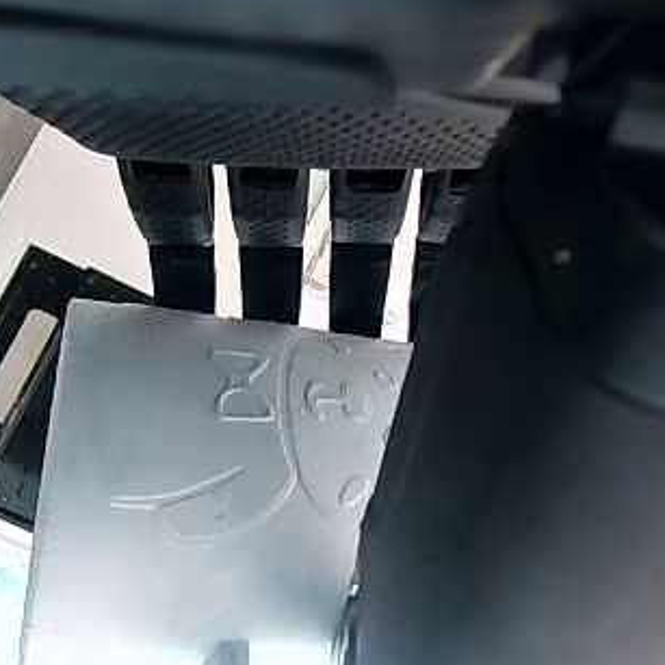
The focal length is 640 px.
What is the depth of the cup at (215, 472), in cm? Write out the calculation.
Actual span: about 5.9 cm
Endpoints: (189, 660), (238, 320)
Span in pixels = sqrt((238 - 189)^2 + (660 - 320)^2) = 344 px
Distance from the camera = focal length * actual span / span in pixels = 640 * 5.9 / 344 = 11.0 cm
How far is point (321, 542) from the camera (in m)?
0.108
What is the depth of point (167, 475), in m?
0.107
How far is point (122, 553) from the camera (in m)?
0.101
